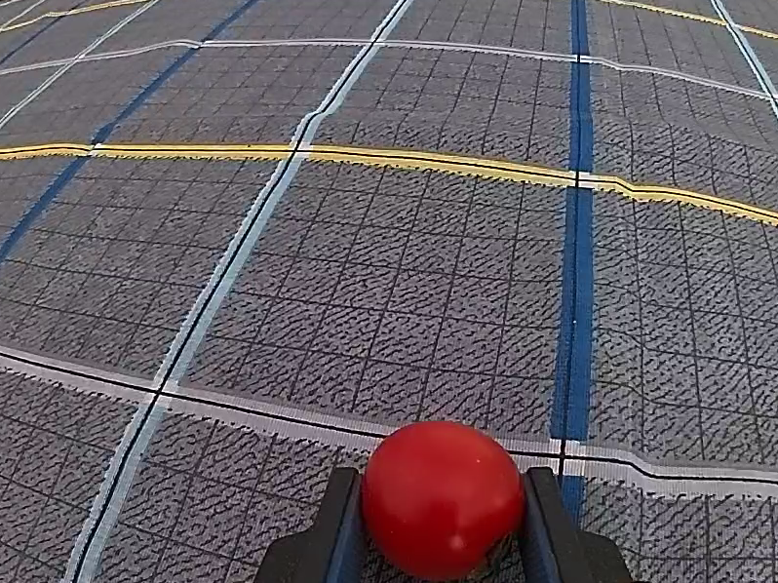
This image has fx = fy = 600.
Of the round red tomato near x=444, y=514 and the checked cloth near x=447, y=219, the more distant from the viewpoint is the checked cloth.
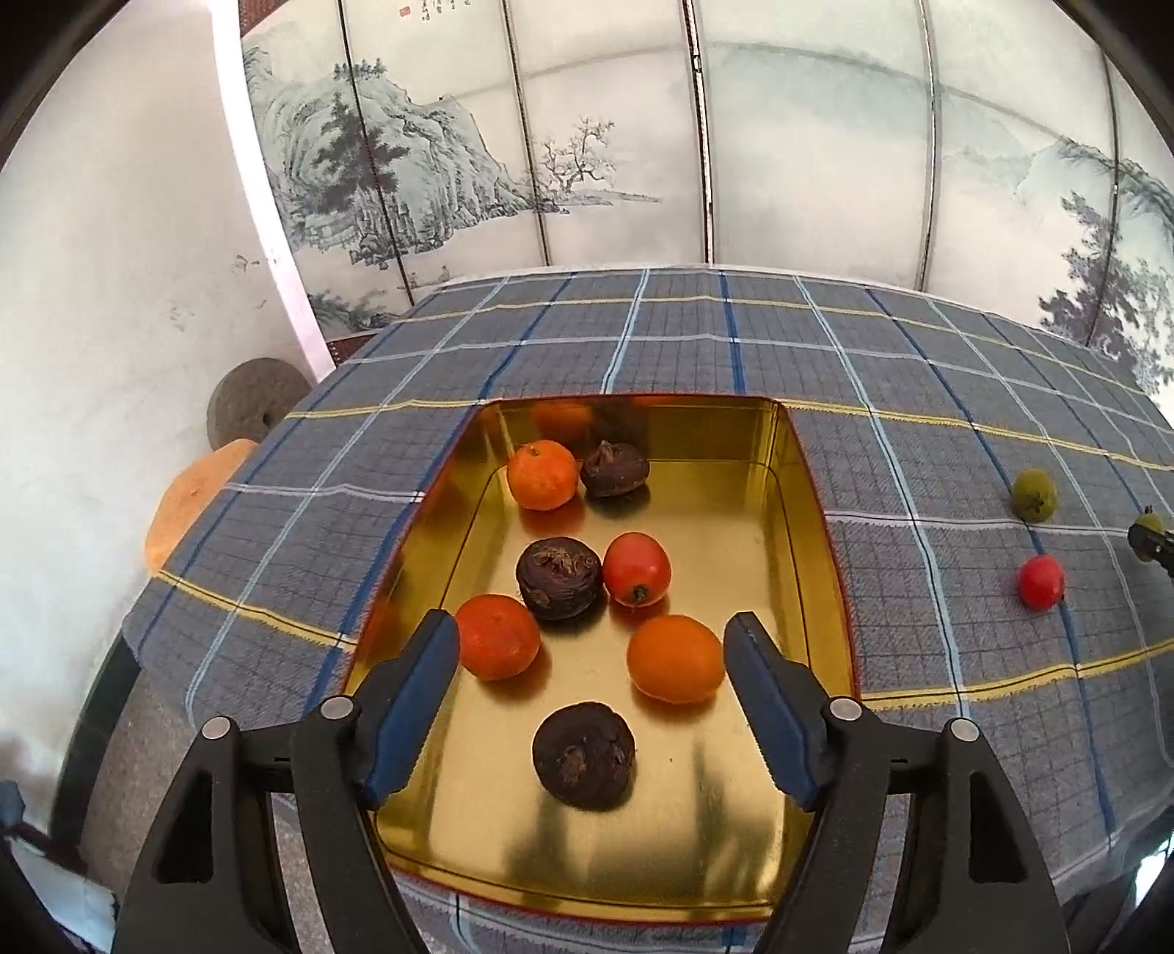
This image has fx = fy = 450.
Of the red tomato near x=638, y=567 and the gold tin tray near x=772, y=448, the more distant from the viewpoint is the gold tin tray.
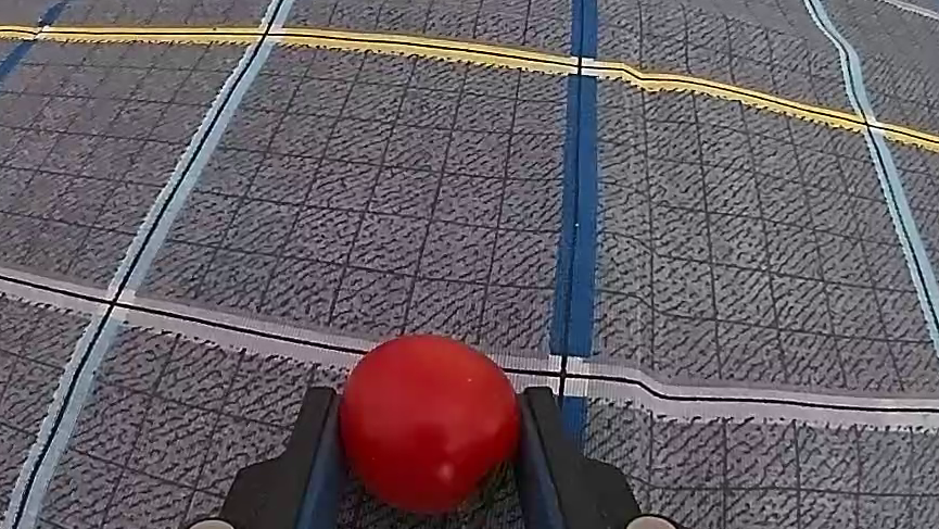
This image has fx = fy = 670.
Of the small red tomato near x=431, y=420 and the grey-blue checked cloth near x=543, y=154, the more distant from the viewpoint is the grey-blue checked cloth.
